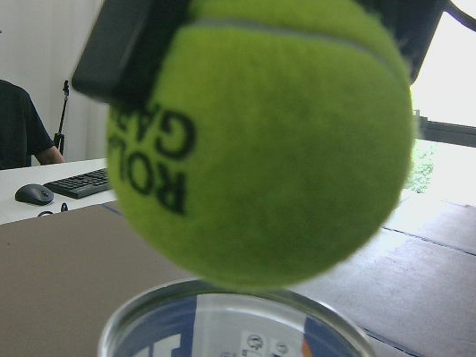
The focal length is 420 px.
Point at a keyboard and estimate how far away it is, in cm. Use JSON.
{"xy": [85, 184], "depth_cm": 124.3}
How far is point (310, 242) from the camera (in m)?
0.11
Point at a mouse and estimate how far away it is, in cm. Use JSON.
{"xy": [31, 193], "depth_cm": 110.4}
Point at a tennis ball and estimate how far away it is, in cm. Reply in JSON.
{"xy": [260, 165], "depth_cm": 10.3}
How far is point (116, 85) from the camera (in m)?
0.11
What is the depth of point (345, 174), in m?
0.11
